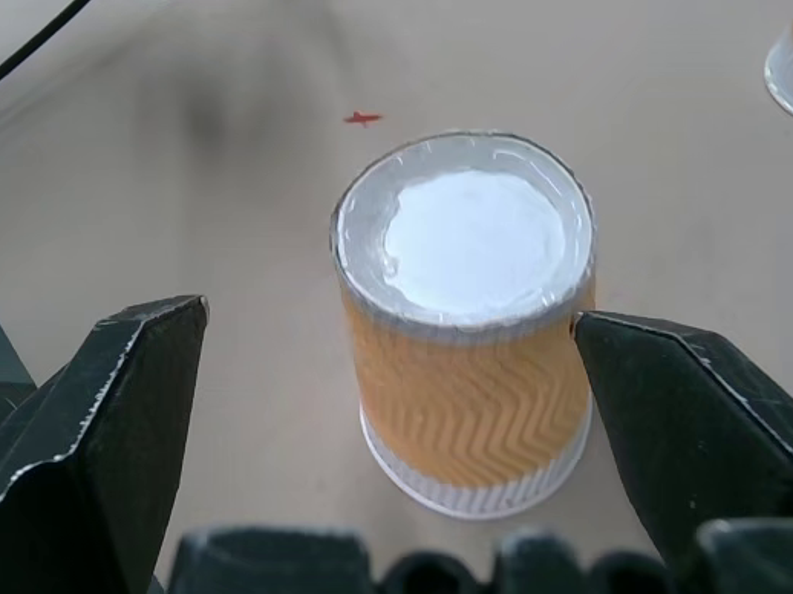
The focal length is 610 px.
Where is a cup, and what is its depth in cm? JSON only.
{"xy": [464, 234], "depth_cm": 12.8}
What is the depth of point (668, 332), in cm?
7.8
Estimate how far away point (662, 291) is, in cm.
19.4
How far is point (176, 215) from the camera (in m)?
0.254
